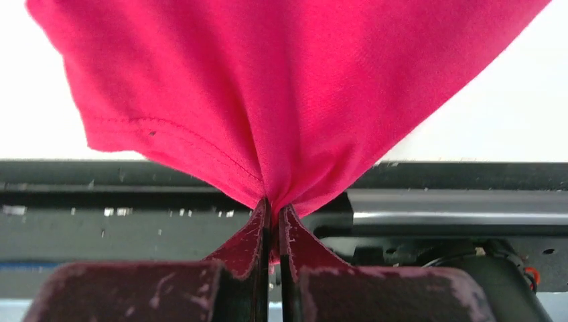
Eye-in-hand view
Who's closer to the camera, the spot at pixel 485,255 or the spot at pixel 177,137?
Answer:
The spot at pixel 177,137 is nearer.
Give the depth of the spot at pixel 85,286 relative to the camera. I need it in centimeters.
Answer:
Roughly 3.2 cm from the viewpoint.
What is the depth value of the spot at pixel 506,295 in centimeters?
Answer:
The camera is 15.2 cm from the spot at pixel 506,295.
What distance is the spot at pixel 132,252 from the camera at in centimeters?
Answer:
That's 20.2 cm.
